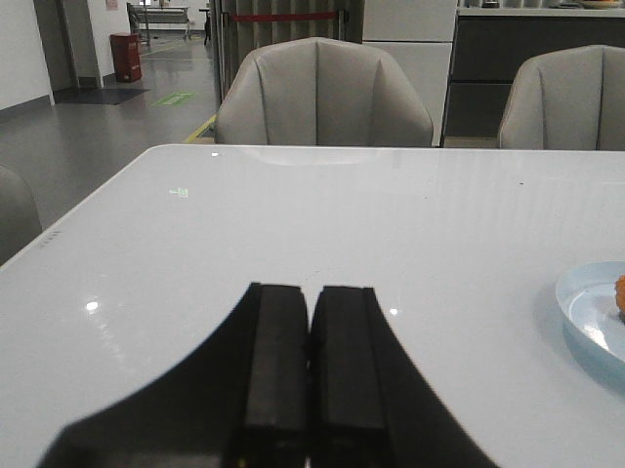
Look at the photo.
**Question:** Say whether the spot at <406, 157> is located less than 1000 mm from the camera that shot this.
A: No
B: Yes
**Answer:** B

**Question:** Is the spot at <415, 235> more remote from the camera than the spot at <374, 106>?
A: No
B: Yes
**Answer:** A

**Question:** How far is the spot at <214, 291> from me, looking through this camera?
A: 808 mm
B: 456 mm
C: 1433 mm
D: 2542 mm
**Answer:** B

